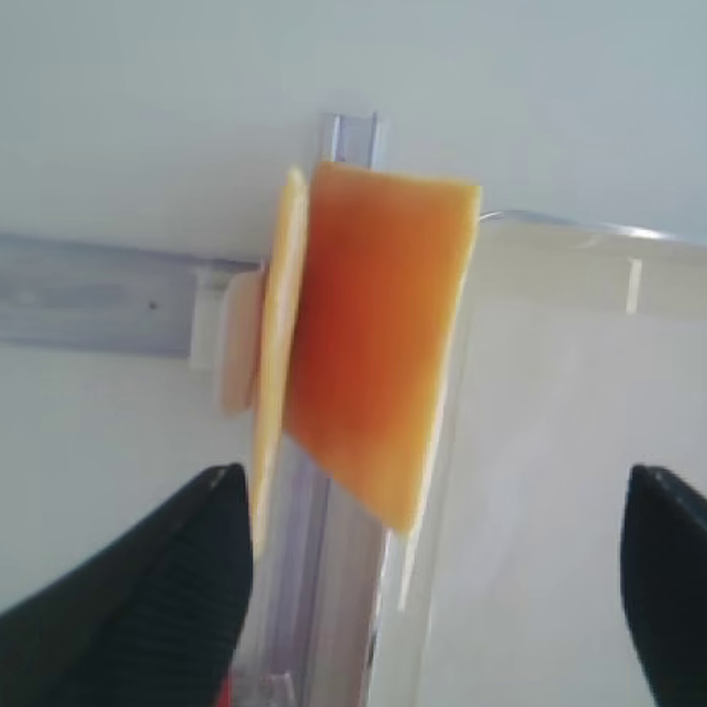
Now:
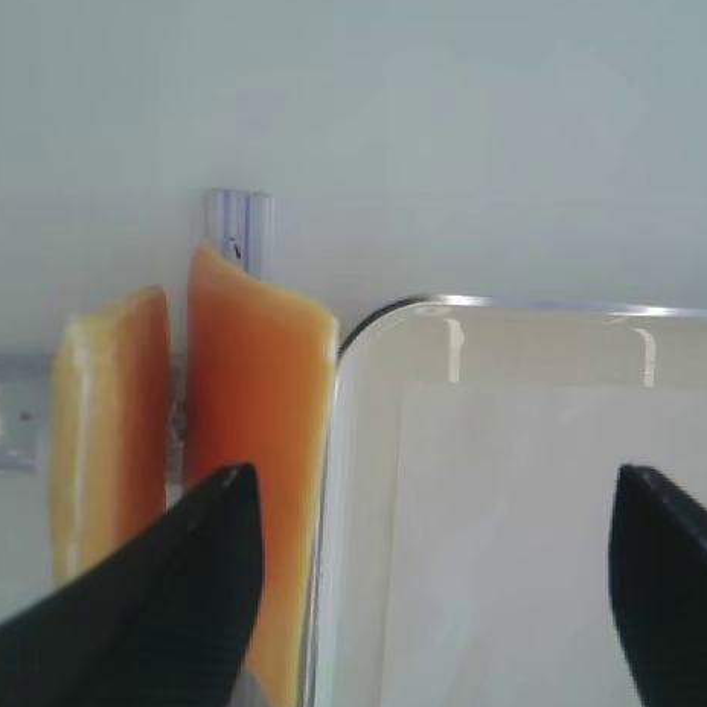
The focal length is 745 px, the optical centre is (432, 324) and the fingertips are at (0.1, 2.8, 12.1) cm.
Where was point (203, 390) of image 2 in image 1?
[319, 287]
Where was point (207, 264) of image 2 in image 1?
[335, 173]
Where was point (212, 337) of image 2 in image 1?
[336, 237]
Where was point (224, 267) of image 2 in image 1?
[357, 171]
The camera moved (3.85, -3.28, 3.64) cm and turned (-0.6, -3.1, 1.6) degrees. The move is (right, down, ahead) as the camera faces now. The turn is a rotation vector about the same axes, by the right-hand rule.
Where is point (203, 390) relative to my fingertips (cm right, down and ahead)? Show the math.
In image 1: (319, 287)
Lens distortion: small
Without the rotation = (319, 287) rotated by (0.6, 3.1, -1.6) degrees = (359, 282)
Disparity in x = 359 − 203 = 156 px
Pixels from centre = 359 − 432 = -73 px
Depth = (focal length × move right − pixels from centre × move ahead) / disparity = (745 × 3.85 − (-73) × 3.64) / 156 = (2868.25 − (-265.72)) / 156 = 3133.97 / 156 = 20.1 cm
Right of the camera = (x − centre x) × depth / focal length = (203 − 432) × 20.1 / 745 = -6.2 cm
Down from the camera = (y − centre y) × depth / focal length = (390 − 324) × 20.1 / 745 = 1.8 cm
Offset = (right, down, depth) − fingertips = (-6.2, 1.8, 20.1) − (0.1, 2.8, 12.1) = (-6.3, -1.0, 8.0) cm
Between the fingers? no
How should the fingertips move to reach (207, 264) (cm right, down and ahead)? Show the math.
In image 1: (335, 173)
Lens distortion: small
Without the rotation = (335, 173) rotated by (0.6, 3.1, -1.6) degrees = (371, 168)
Disparity in x = 371 − 207 = 164 px
Pixels from centre = 371 − 432 = -61 px
Depth = (focal length × move right − pixels from centre × move ahead) / disparity = (745 × 3.85 − (-61) × 3.64) / 164 = (2868.25 − (-222.04)) / 164 = 3090.29 / 164 = 18.8 cm
Right of the camera = (x − centre x) × depth / focal length = (207 − 432) × 18.8 / 745 = -5.7 cm
Down from the camera = (y − centre y) × depth / focal length = (264 − 324) × 18.8 / 745 = -1.5 cm
Offset = (right, down, depth) − fingertips = (-5.7, -1.5, 18.8) − (0.1, 2.8, 12.1) = (-5.8, -4.3, 6.7) cm
Between the fingers? no
